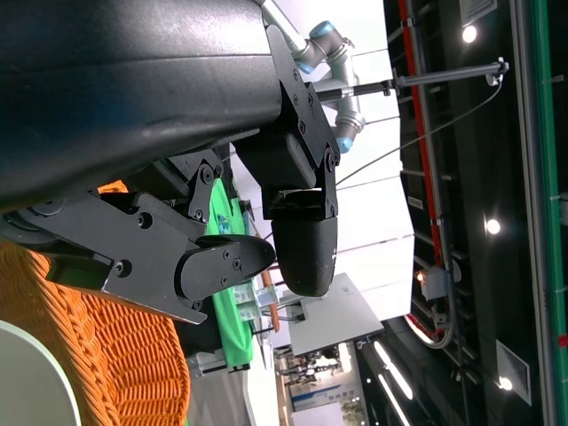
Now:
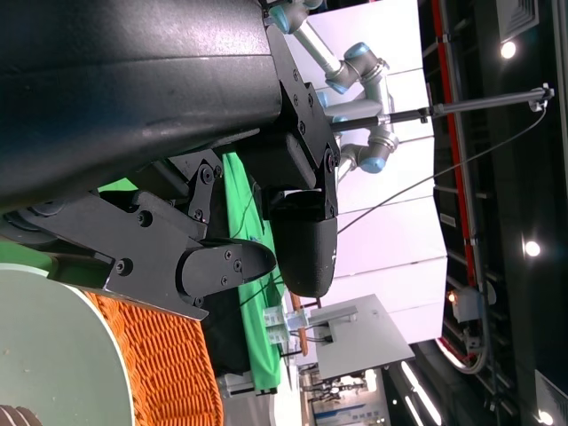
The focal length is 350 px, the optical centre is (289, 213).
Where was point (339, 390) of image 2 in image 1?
[314, 372]
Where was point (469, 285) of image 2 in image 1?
[435, 264]
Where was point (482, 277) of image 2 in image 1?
[448, 256]
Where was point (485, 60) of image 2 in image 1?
[447, 44]
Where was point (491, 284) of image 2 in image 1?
[456, 262]
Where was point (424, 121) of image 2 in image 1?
[387, 93]
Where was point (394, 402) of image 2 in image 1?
[368, 381]
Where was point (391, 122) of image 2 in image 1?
[355, 94]
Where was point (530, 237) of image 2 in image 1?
[491, 216]
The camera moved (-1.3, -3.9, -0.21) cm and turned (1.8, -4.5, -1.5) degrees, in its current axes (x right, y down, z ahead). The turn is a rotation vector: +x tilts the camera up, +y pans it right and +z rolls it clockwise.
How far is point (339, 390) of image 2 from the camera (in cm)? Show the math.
Same point in image 1: (314, 372)
Lens distortion: small
With the camera's turn undone = (314, 372) rotated by (-1.8, 4.5, 1.5) degrees = (338, 388)
Parallax in y = 388 - 390 = -2 px, too small to triangulate
Estimated depth ≈ 441.1 cm
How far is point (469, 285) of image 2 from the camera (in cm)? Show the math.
Same point in image 1: (435, 264)
Lens distortion: small
With the camera's turn undone = (435, 264) rotated by (-1.8, 4.5, 1.5) degrees = (468, 282)
Parallax in y = 282 - 285 = -3 px, too small to triangulate
Estimated depth ≈ 420.2 cm
